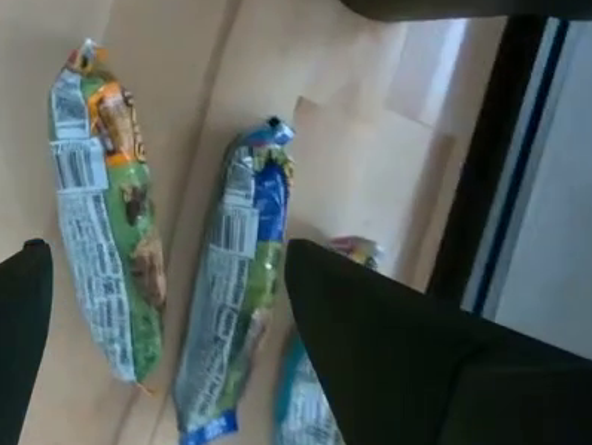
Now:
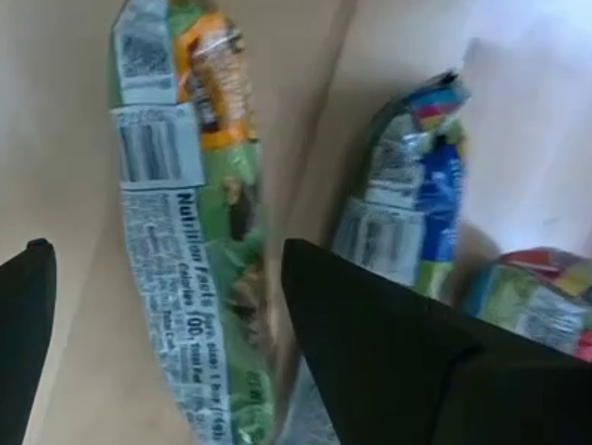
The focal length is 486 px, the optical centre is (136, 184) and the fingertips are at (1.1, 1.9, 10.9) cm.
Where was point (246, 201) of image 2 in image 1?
[136, 199]
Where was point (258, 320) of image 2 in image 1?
[147, 280]
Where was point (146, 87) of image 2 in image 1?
[71, 128]
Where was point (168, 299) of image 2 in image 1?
[90, 270]
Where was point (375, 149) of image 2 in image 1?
[228, 168]
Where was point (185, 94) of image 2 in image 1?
[95, 132]
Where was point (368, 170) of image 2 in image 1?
[225, 181]
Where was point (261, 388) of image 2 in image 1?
[151, 326]
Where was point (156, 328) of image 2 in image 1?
[83, 290]
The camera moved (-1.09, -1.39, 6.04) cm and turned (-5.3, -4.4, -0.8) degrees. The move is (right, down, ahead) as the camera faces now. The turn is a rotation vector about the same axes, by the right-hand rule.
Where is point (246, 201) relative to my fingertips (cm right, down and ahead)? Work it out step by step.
Match in image 1: (136, 199)
Lens distortion: small
Without the rotation = (136, 199) rotated by (5.3, 4.4, 0.8) degrees = (174, 154)
Shift in x = 174 − 246 = -72 px
Pixels from centre = 174 − 136 = 38 px
Depth = (focal length × move right − pixels from centre × move ahead) / shift = (486 × (-1.09) − 38 × 6.04) / (-72) = (-529.74 − 229.52) / (-72) = -759.26 / (-72) = 10.5 cm
Right of the camera = (x − centre x) × depth / focal length = (246 − 136) × 10.5 / 486 = 2.4 cm
Down from the camera = (y − centre y) × depth / focal length = (201 − 184) × 10.5 / 486 = 0.4 cm
Offset = (right, down, depth) − fingertips = (2.4, 0.4, 10.5) − (1.1, 1.9, 10.9) = (1.3, -1.5, -0.4) cm
If I closed now, would that point be between the fingertips? maybe
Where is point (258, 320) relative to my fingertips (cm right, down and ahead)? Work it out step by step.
Match in image 1: (147, 280)
Lens distortion: small
Without the rotation = (147, 280) rotated by (5.3, 4.4, 0.8) degrees = (183, 235)
Shift in y = 235 − 320 = -85 px
Pixels from centre = 235 − 184 = 51 px
Depth = (focal length × move down − pixels from centre × move ahead) / shift = (486 × (-1.39) − 51 × 6.04) / (-85) = (-675.54 − 308.04) / (-85) = -983.58 / (-85) = 11.6 cm
Right of the camera = (x − centre x) × depth / focal length = (258 − 136) × 11.6 / 486 = 2.9 cm
Down from the camera = (y − centre y) × depth / focal length = (320 − 184) × 11.6 / 486 = 3.2 cm
Offset = (right, down, depth) − fingertips = (2.9, 3.2, 11.6) − (1.1, 1.9, 10.9) = (1.8, 1.3, 0.7) cm
If I closed now, would that point be between the fingertips? maybe
